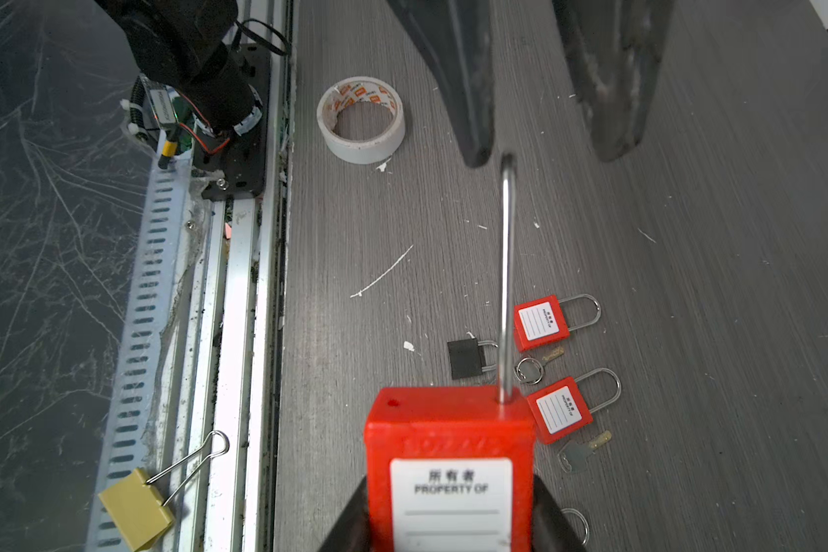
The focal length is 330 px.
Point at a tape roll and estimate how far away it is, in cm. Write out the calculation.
Location: (355, 89)
Edges: (354, 76), (367, 163)
Size in the image = sqrt((367 - 354)^2 + (163 - 76)^2) = 88 px
True size ≈ 9.8 cm
Depth = focal length * true size / size in the image = 330 * 9.8 / 88 = 36.8 cm
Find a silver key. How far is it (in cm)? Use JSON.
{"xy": [576, 453], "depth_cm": 28.7}
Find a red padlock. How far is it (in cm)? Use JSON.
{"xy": [559, 410], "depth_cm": 28.0}
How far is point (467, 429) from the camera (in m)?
0.07
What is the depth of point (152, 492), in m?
0.26
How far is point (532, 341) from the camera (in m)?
0.30
